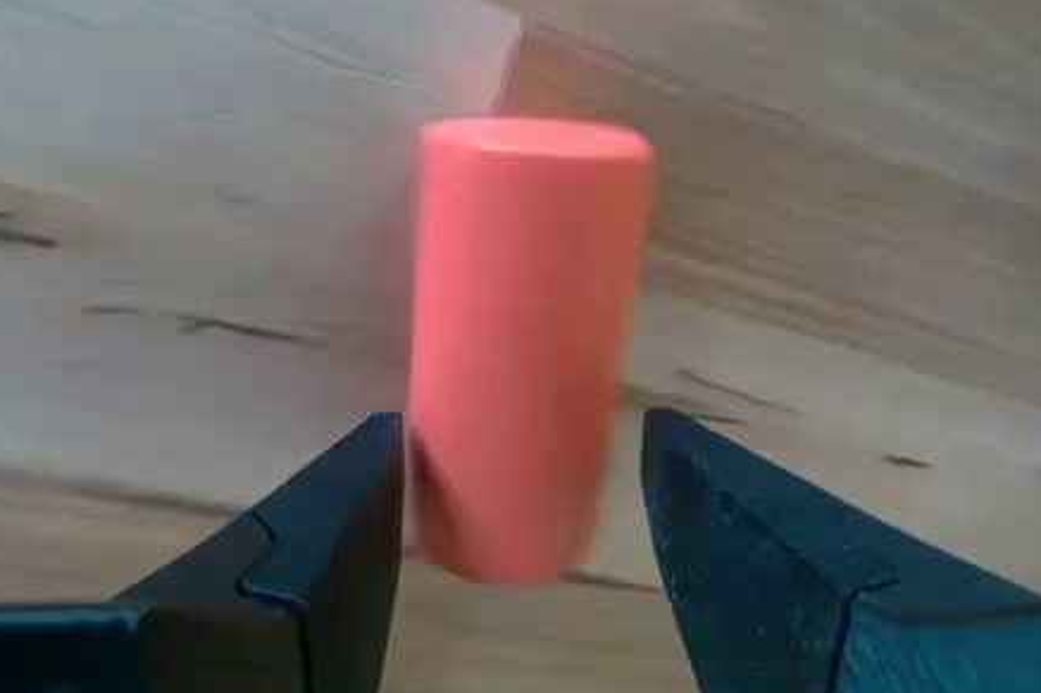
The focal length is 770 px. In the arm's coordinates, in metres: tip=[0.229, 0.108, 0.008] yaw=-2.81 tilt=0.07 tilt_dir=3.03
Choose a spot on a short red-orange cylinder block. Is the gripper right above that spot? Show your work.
Short red-orange cylinder block: at (534, 184)
Spot straight below the gripper: (529, 441)
Gap right in the picture ≈ -0.002 m
Gap up in the picture ≈ 0.038 m
Picture right, in the arm's axes = (cos(yaw), sin(yaw)) = (cos(-2.81), sin(-2.81)) = (-0.946, -0.326)
Picture up, in the arm's axes = (-sin(yaw), cos(yaw)) = (0.326, -0.946)
Move = gap right × picture right + gap up × picture up = -0.002 × (-0.946, -0.326) + 0.038 × (0.326, -0.946) = (0.014, -0.035) m
Goal = tip + move = (0.229, 0.108) + (0.014, -0.035) = (0.243, 0.073) m
Distance to move = √(0.014² + (-0.035)²) = 0.038 m
Lined up (within 0.02 m)? 0.038 ≥ 0.02, so no
